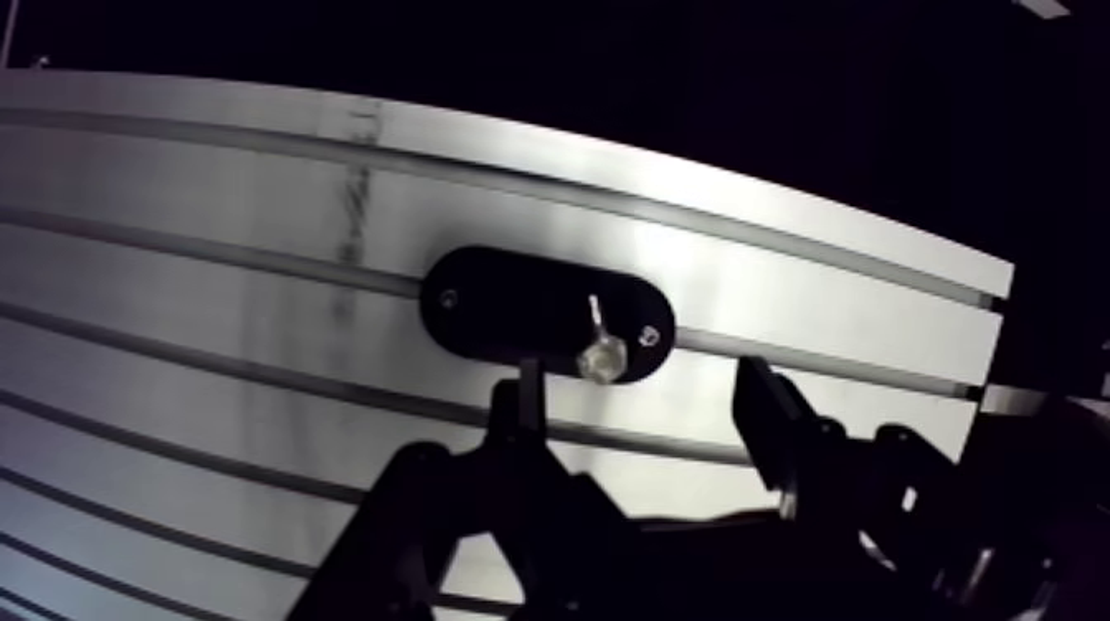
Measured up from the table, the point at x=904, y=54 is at 0.0in.
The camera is 10.1in above the table.
